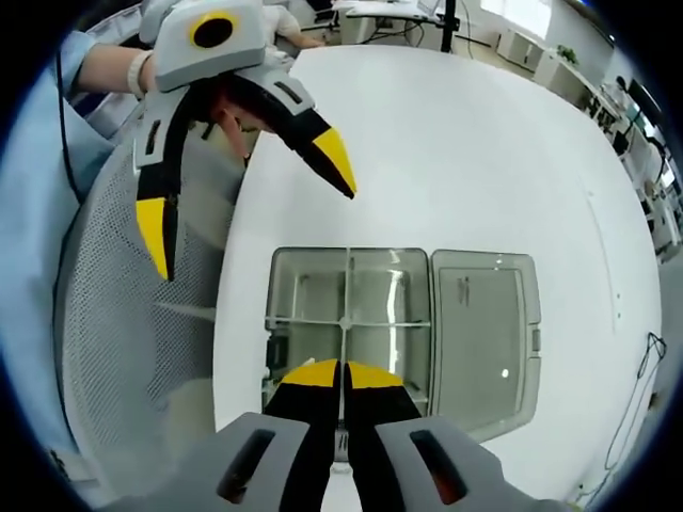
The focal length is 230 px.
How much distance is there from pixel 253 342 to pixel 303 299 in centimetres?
6.5

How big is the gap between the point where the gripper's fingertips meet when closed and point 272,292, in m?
0.07

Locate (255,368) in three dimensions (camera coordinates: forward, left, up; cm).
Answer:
(18.1, 8.0, -10.0)

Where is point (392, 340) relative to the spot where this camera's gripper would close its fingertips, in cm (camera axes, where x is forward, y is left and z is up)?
(5.4, -3.8, -0.6)

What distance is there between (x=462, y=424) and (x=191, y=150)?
1.233 feet

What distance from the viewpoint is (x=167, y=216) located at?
9.7cm

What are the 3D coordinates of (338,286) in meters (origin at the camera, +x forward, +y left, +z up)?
(0.199, 0.003, -0.023)

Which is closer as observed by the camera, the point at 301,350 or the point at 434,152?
the point at 301,350

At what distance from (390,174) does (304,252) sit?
0.459 ft

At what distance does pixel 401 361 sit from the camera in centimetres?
17.3

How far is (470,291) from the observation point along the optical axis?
16.1 cm

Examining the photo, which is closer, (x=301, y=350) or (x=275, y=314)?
(x=275, y=314)

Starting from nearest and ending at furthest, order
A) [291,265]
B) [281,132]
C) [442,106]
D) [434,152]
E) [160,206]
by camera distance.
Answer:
[160,206] < [281,132] < [291,265] < [434,152] < [442,106]

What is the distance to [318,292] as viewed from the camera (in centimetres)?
19.9

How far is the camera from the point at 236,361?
0.18 metres

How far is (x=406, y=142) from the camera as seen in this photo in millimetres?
250

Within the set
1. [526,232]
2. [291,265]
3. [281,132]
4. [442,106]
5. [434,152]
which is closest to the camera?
[281,132]

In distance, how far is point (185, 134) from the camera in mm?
108

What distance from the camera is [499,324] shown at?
0.15 metres

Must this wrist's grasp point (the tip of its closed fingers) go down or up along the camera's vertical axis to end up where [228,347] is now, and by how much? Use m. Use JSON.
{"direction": "down", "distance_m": 0.023}

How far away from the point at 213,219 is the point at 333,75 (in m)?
0.35

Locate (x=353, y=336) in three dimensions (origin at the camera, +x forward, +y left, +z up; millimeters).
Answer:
(183, -10, -64)

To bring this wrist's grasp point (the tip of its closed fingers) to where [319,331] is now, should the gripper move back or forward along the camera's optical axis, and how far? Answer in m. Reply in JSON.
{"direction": "forward", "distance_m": 0.062}

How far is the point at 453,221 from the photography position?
0.21m

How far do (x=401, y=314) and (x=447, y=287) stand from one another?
0.152 feet

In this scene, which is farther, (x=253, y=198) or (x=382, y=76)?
(x=382, y=76)

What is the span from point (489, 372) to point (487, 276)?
0.08 metres
